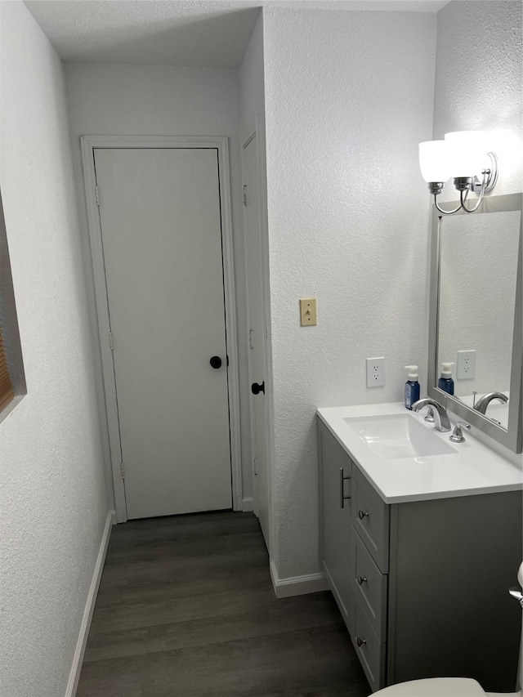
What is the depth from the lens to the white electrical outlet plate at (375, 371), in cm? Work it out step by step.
Edge pixels: (375, 357), (375, 388)
Physical size across the view ≈ 13.5 cm
Size in the image = 388 − 357 = 31 px
Focal length ≈ 550 px
Depth = focal length × physical size / size in the image = 550 × 13.5 / 31 = 239.5 cm
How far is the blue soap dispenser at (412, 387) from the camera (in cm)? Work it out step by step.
Edge pixels: (413, 365), (411, 409)
Physical size across the view ≈ 18.6 cm
Size in the image = √((413 − 411)² + (409 − 365)²) = 44 px
Depth = focal length × physical size / size in the image = 550 × 18.6 / 44 = 232.5 cm
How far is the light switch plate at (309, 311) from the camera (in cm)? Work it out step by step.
Edge pixels: (307, 298), (309, 327)
Physical size across the view ≈ 11.9 cm
Size in the image = √((309 − 307)² + (327 − 298)²) = 29 px
Depth = focal length × physical size / size in the image = 550 × 11.9 / 29 = 225.7 cm
